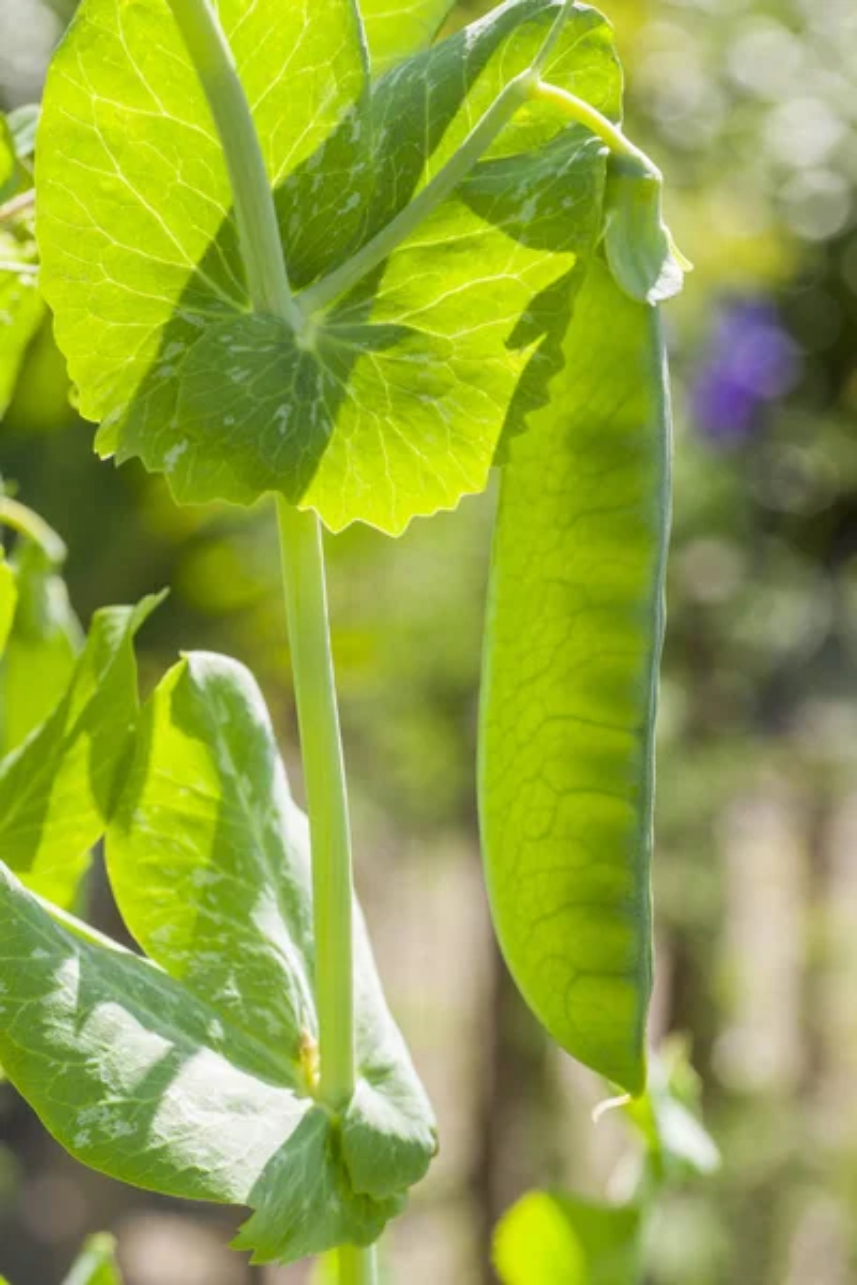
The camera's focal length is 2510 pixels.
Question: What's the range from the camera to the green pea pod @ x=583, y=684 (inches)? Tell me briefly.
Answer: About 9.8 inches from the camera.

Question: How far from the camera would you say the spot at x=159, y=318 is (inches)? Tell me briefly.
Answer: Approximately 9.9 inches.

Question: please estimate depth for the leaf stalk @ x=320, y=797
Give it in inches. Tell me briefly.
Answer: Approximately 10.0 inches.

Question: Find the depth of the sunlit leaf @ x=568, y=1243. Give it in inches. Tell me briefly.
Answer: 12.7 inches.

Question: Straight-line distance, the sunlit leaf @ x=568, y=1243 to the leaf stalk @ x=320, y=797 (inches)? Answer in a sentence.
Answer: I'd say 3.8 inches.

